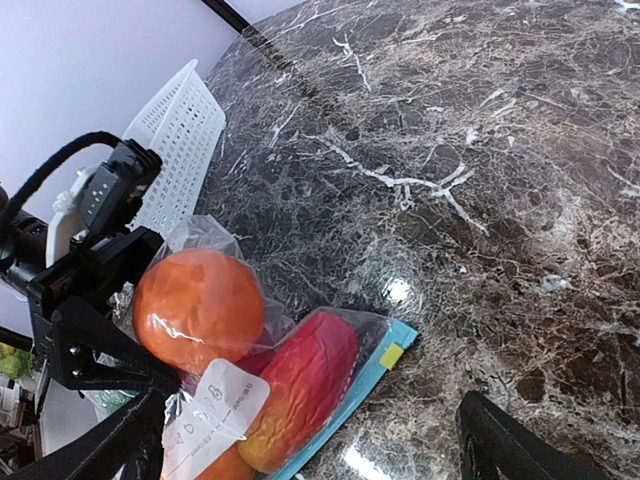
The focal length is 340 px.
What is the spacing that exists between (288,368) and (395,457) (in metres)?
0.082

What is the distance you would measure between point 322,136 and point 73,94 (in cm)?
67.2

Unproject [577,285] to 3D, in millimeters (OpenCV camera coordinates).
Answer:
(139, 23, 140)

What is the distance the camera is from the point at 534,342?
0.475ft

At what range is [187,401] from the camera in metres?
0.170

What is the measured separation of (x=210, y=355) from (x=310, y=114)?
0.286 m

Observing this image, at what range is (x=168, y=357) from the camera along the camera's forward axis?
0.550 ft

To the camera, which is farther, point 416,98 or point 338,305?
point 416,98

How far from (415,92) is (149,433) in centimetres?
30.2

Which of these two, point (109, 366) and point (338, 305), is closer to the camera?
point (109, 366)

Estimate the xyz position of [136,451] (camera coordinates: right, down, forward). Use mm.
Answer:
(-50, 60, 76)

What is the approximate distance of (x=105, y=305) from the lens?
207 mm

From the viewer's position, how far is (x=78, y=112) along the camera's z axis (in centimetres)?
63.4

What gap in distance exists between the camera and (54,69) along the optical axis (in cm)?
56.3

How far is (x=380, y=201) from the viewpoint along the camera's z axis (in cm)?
25.1

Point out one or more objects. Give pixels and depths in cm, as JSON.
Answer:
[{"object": "white label", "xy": [215, 404], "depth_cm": 15.6}]

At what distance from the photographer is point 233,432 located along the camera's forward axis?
0.155 metres

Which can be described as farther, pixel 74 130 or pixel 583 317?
pixel 74 130
